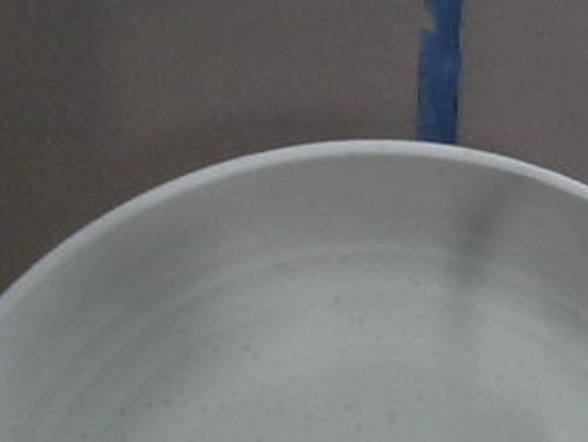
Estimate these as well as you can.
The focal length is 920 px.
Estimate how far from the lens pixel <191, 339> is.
196 millimetres or so.
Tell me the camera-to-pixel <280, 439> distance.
About 196 millimetres from the camera.
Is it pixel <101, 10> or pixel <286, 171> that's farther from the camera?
I'd go with pixel <101, 10>.
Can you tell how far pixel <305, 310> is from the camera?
Pixel <305, 310> sits about 198 millimetres away.
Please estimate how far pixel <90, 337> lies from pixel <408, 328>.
I'd say 67 millimetres.
